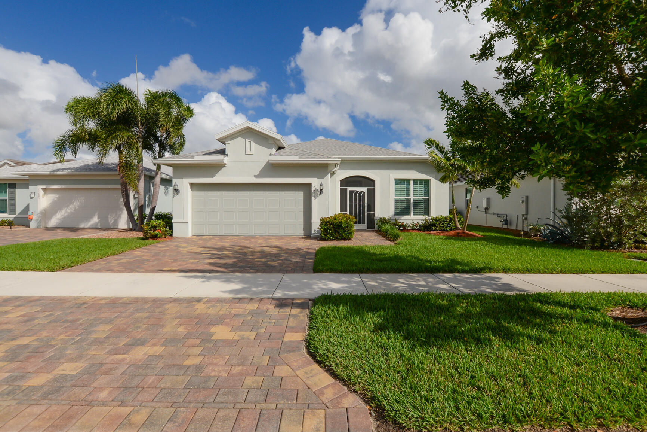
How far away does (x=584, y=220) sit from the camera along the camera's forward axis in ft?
36.1

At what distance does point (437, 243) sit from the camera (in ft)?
36.4

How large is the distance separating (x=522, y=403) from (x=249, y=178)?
12.9m

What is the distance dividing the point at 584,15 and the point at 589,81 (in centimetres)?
82

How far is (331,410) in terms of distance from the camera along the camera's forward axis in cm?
257

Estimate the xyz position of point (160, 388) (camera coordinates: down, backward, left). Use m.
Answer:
(1.61, -2.86, 1.53)

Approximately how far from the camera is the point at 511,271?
733 centimetres

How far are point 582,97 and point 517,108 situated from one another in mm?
1615

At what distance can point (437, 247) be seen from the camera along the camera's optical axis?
10203 mm

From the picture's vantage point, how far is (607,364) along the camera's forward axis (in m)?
3.11

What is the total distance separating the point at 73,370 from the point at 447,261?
25.4 feet

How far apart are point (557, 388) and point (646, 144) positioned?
2457 mm

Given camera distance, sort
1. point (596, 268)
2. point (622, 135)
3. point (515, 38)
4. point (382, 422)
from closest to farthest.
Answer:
point (382, 422) → point (622, 135) → point (515, 38) → point (596, 268)

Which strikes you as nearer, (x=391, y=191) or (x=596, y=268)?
(x=596, y=268)

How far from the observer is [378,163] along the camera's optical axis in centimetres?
1659

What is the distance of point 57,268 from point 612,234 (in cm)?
1667

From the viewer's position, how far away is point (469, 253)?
928 centimetres

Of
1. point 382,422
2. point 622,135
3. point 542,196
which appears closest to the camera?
point 382,422

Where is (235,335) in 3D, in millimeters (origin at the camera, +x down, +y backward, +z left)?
(1537, -3939, 1139)

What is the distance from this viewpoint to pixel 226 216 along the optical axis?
1419 cm

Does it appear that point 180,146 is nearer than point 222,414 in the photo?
No

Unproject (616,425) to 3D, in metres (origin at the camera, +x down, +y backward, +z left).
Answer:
(1.61, -2.35, -2.25)

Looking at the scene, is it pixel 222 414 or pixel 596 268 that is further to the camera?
pixel 596 268
